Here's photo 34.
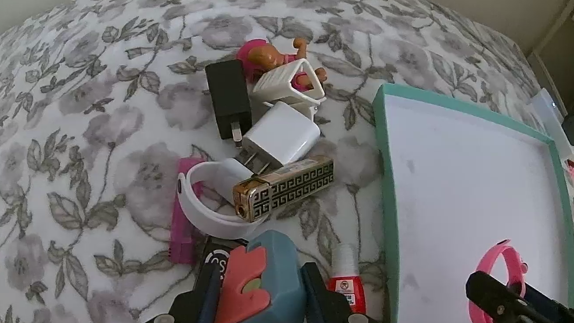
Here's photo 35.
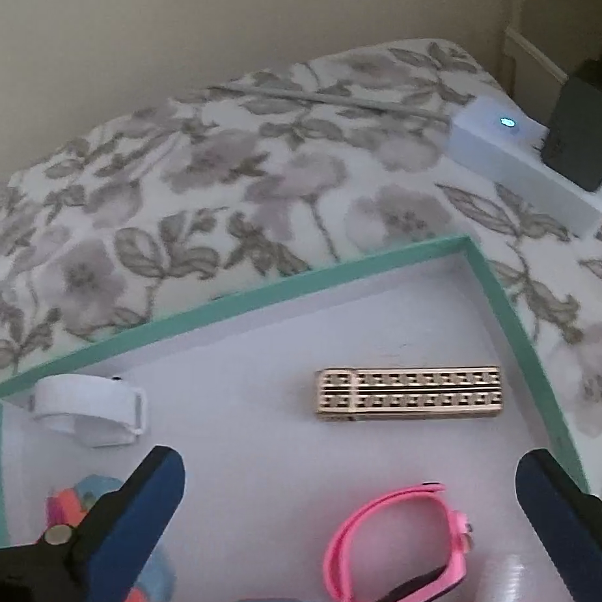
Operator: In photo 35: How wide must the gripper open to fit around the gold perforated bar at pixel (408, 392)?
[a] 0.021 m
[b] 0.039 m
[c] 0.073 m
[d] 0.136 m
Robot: a
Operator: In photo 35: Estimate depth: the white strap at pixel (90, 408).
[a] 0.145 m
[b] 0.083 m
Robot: a
